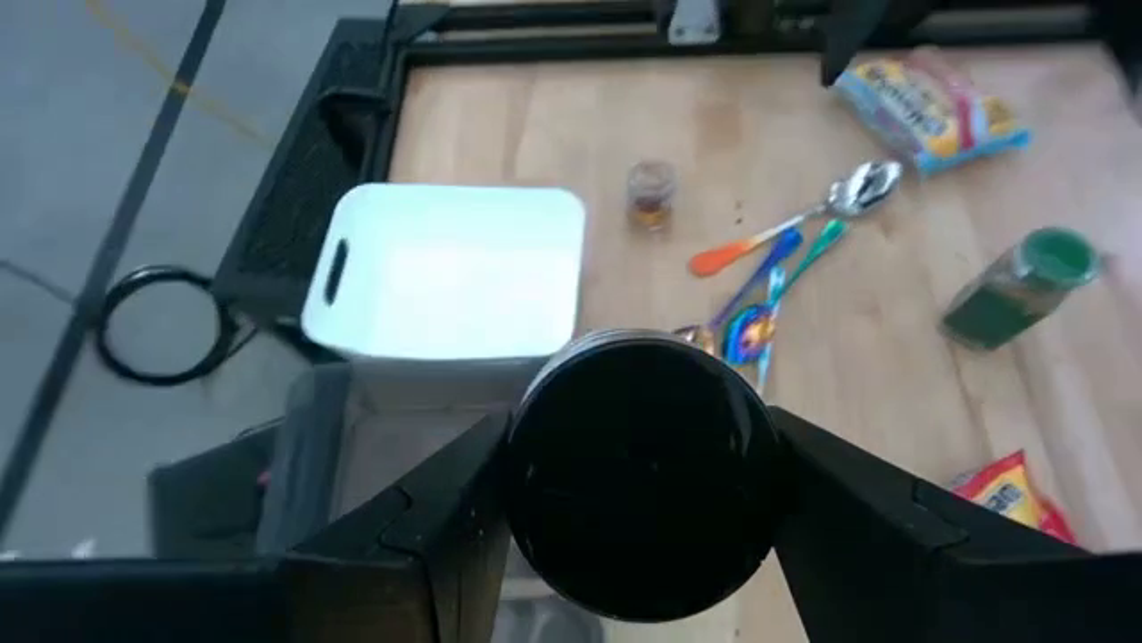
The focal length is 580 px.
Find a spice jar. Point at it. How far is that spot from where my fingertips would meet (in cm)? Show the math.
Where the fingertips would meet: at (629, 428), depth ≈ 11.0 cm
Spice jar: at (1025, 284), depth ≈ 37.7 cm
Forward = object depth - fingertip depth = 37.7 - 11.0 = 26.7 cm
Right of the fingertips ≈ 28.7 cm
Down from the fingertips ≈ -4.7 cm
Total distance = √(forward² + right² + down²) = √(26.7² + 28.7² + (-4.7)²) = 39.5 cm
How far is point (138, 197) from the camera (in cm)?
168.4
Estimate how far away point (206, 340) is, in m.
1.407
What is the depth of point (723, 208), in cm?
52.5
